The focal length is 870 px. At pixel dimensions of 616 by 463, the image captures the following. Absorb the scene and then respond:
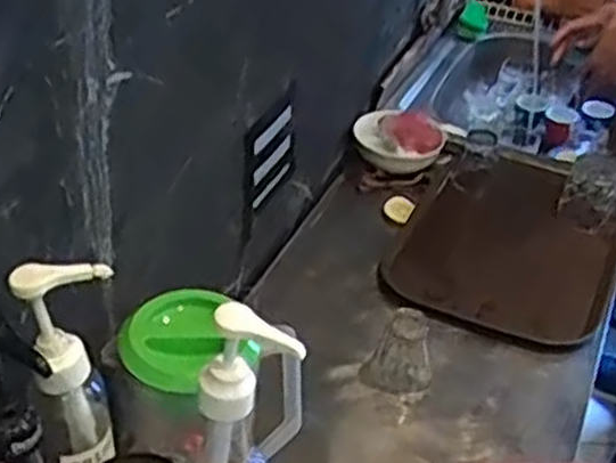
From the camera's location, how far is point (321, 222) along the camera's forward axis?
1.312 meters

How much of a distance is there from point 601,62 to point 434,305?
67.1 cm

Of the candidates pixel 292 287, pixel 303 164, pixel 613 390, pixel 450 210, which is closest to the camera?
pixel 292 287

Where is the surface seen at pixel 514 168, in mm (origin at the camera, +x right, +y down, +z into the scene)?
(347, -106, 1454)

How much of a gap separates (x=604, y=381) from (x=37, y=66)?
1776 millimetres

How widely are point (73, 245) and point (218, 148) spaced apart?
0.877 feet

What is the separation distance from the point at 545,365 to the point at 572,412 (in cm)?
6.6

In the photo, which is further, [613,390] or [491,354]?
[613,390]

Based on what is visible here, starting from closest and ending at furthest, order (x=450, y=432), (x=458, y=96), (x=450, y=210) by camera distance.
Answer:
(x=450, y=432) → (x=450, y=210) → (x=458, y=96)

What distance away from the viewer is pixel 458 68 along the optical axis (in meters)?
1.597

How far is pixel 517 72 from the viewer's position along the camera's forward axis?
1701 mm

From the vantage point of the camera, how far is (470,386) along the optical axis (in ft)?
3.490

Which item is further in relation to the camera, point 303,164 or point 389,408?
point 303,164

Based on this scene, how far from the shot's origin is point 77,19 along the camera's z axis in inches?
25.65

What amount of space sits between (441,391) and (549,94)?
0.882 metres

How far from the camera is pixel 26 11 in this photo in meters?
0.598

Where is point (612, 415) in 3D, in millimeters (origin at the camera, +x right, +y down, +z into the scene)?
(726, 439, 2063)

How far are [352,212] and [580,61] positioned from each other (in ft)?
1.800

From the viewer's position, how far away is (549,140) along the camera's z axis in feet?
5.625

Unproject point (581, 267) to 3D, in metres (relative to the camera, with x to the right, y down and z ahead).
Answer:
(0.443, 0.058, 1.400)

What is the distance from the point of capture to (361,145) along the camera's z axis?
4.419 ft

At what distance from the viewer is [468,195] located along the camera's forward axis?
53.98 inches

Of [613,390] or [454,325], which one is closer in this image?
[454,325]
